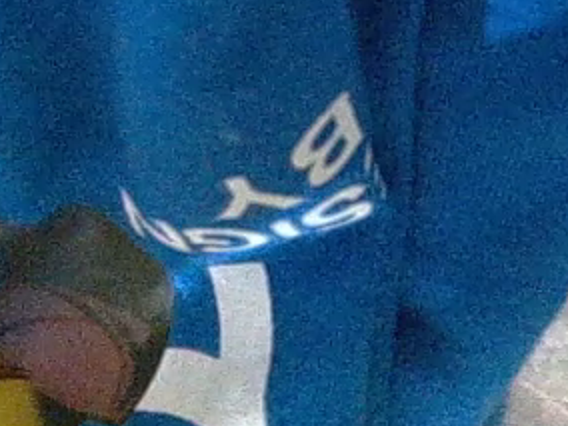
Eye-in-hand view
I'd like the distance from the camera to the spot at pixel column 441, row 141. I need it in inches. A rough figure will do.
The range from the camera to the spot at pixel column 441, row 141 is 3 in.
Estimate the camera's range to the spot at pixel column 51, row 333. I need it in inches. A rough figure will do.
The distance from the camera to the spot at pixel column 51, row 333 is 4 in.
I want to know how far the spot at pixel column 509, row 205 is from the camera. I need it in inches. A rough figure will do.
The camera depth at the spot at pixel column 509, row 205 is 3 in.
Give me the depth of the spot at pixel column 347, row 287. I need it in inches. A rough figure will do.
The spot at pixel column 347, row 287 lies at roughly 3 in from the camera.
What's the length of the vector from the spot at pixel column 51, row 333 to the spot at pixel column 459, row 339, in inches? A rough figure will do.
Going straight from the spot at pixel column 51, row 333 to the spot at pixel column 459, row 339 covers 2 in.
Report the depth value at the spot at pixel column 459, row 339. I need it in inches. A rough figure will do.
The camera depth at the spot at pixel column 459, row 339 is 3 in.
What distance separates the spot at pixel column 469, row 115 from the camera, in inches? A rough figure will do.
The spot at pixel column 469, row 115 has a depth from the camera of 3 in.
